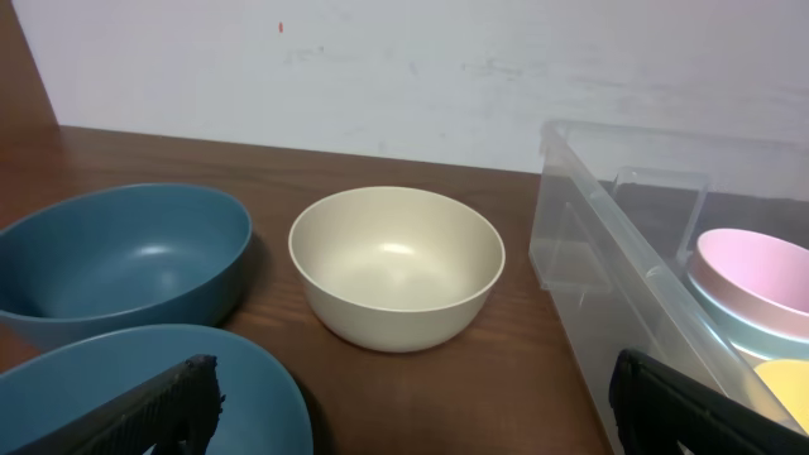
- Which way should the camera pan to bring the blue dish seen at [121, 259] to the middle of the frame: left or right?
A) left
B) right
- A) left
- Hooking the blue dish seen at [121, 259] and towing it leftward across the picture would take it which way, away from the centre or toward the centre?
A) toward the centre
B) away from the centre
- B) away from the centre
